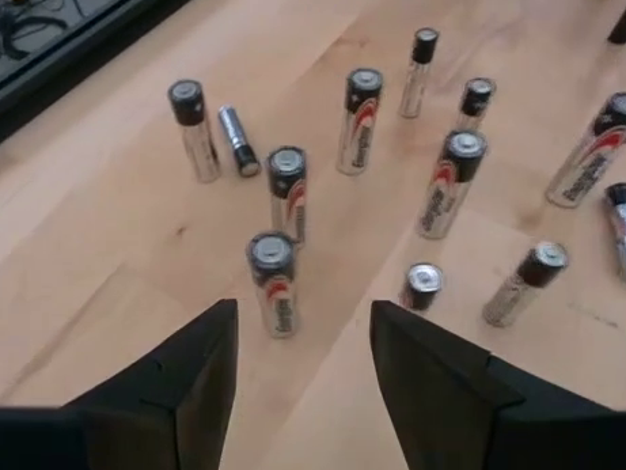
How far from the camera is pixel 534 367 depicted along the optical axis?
157mm

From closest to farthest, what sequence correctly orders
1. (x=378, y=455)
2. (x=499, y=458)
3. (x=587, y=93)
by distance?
(x=499, y=458) < (x=378, y=455) < (x=587, y=93)

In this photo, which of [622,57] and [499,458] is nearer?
[499,458]

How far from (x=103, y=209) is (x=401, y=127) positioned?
149 millimetres

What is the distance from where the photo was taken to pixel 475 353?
7.8 centimetres

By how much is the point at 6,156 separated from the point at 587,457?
25.8cm

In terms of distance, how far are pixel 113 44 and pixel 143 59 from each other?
0.075ft

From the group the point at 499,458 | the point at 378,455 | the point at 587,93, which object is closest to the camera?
the point at 499,458

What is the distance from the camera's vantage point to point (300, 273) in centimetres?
17.7

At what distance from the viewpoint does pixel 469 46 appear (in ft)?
0.861

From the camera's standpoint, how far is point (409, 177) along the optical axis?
20.6cm

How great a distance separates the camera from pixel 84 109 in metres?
0.234

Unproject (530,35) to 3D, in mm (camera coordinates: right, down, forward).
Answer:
(125, -115, 268)

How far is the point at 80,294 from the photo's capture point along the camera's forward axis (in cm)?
17.0

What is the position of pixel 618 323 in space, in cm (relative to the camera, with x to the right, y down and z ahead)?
(10.9, 3.2, 16.7)

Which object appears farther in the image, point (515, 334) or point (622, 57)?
point (622, 57)

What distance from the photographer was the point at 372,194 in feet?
0.656

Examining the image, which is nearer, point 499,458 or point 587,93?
point 499,458

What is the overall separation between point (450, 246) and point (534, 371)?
0.179 feet

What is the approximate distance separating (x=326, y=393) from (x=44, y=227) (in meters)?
0.144

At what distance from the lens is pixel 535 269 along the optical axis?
136 mm

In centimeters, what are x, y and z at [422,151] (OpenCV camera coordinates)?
(5.2, -4.0, 21.5)

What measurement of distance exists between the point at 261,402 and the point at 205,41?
0.721ft
